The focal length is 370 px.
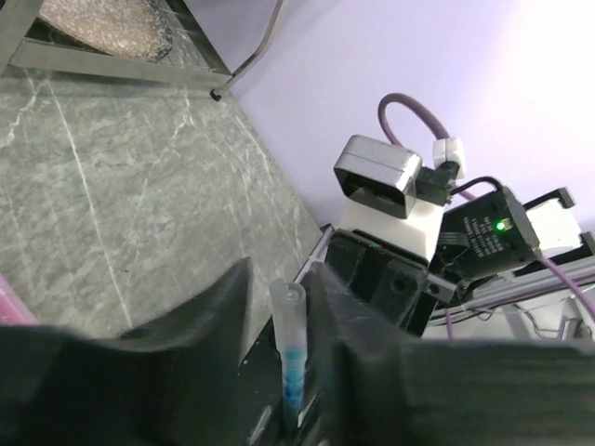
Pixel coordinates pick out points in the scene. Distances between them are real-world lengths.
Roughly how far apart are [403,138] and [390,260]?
56.8cm

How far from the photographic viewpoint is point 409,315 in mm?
202

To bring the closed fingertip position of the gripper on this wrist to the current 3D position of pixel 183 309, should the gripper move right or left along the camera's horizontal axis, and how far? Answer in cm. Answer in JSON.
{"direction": "left", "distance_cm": 2.3}

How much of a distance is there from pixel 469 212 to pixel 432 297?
8.4cm

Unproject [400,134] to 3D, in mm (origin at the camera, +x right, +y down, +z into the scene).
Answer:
(205, -180, 715)

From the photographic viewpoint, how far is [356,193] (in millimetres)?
213

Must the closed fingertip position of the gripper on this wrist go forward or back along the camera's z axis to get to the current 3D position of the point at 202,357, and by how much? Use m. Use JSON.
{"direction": "back", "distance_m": 0.082}

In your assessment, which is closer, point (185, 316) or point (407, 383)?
point (407, 383)

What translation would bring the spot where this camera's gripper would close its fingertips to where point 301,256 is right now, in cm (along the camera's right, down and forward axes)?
(1.7, 4.3, 55.5)

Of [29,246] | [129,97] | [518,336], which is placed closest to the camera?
[29,246]

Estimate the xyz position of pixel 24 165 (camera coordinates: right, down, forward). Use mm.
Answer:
(-269, -59, 356)

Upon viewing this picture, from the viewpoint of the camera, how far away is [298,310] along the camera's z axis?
0.443 ft

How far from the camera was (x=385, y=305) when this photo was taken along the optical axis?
19.7 cm

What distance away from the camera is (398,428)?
32 millimetres

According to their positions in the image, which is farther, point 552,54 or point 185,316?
point 552,54

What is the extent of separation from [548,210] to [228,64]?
650 millimetres

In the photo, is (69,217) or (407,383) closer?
(407,383)

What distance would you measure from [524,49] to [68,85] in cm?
69.1

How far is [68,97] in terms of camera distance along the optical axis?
42.9 centimetres

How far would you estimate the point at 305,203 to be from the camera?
84.8 centimetres

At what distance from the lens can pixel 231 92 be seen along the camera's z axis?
74.7 cm

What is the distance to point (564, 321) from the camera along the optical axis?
1.977 feet

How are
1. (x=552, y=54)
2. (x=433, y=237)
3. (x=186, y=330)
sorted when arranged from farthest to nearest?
(x=552, y=54)
(x=433, y=237)
(x=186, y=330)

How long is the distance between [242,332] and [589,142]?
765 millimetres

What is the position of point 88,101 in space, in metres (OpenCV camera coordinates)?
(-0.259, -0.154, 0.450)

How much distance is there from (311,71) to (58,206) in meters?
0.535

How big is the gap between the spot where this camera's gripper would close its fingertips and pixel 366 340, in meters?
0.081
